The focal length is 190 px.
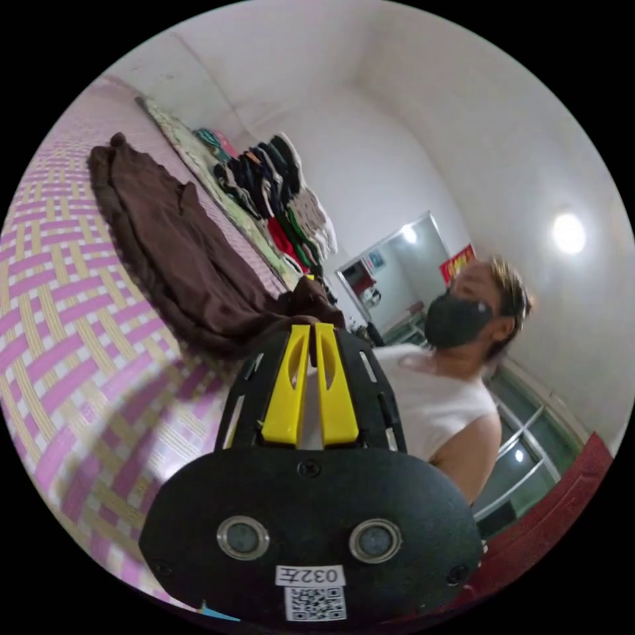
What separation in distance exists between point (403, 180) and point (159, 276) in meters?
2.581

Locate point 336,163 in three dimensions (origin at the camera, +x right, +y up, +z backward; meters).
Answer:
(0.181, 1.857, -1.684)

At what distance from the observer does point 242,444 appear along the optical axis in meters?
0.056

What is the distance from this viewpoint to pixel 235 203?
0.789m

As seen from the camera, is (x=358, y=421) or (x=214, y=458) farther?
(x=358, y=421)

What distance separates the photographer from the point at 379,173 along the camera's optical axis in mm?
1718

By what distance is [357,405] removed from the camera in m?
0.071

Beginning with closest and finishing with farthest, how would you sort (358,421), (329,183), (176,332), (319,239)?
(358,421)
(176,332)
(319,239)
(329,183)

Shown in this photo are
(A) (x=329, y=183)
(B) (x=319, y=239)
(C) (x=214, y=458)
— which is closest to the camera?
(C) (x=214, y=458)

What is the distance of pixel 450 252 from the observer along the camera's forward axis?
203.4 centimetres

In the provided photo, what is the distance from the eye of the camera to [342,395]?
0.247ft

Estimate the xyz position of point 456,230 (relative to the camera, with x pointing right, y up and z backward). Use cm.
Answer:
(180.5, 124.8, -191.2)

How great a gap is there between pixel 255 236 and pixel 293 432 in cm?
92.1

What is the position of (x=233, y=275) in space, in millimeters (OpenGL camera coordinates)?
(-200, 112, -394)

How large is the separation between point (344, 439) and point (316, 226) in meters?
0.941

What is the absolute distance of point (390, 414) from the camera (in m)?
0.068

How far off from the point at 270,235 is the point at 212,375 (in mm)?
834

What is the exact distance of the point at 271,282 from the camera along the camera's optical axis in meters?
0.715

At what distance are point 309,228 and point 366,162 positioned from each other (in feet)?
5.706

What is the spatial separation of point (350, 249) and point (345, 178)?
0.874m

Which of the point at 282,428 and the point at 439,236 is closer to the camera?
the point at 282,428

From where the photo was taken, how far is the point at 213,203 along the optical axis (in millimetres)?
664

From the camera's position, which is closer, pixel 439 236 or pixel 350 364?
pixel 350 364
